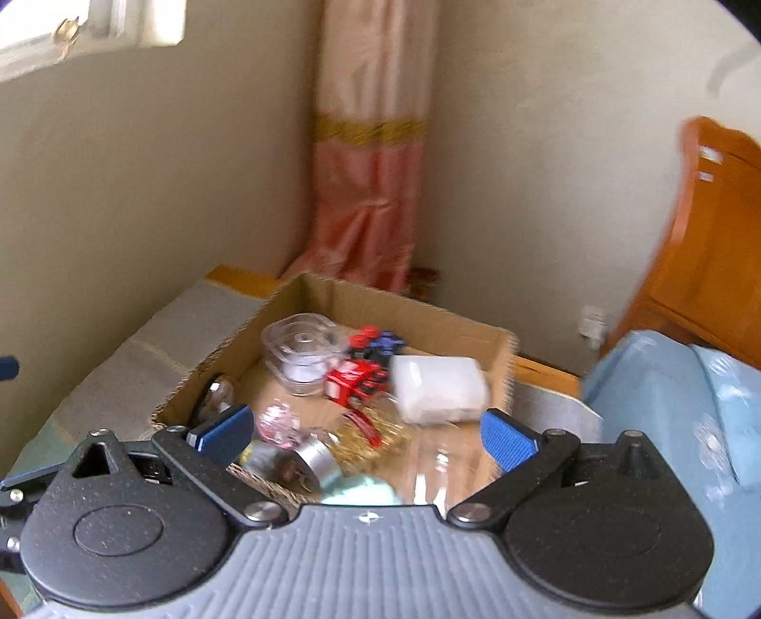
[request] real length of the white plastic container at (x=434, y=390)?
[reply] ~92 mm.
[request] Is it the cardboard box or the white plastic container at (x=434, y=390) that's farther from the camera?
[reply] The cardboard box.
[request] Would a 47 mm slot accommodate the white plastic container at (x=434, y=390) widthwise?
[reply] No.
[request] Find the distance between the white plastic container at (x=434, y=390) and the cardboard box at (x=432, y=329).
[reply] ~97 mm.
